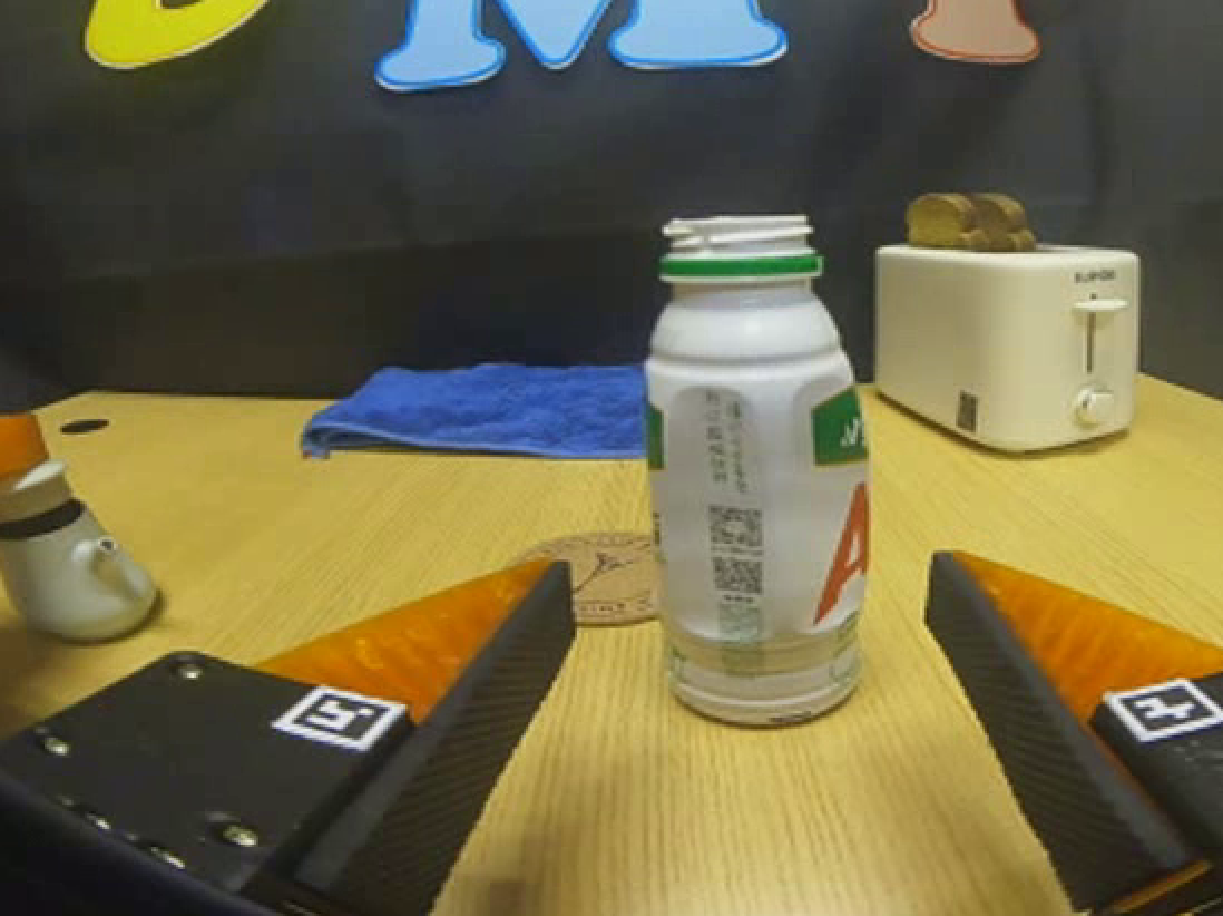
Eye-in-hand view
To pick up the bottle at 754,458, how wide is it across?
About 2.0 inches.
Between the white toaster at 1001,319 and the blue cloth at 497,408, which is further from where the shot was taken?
The blue cloth.
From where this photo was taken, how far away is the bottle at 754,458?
About 6.2 inches.
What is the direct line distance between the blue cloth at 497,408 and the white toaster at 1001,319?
About 13.4 inches.
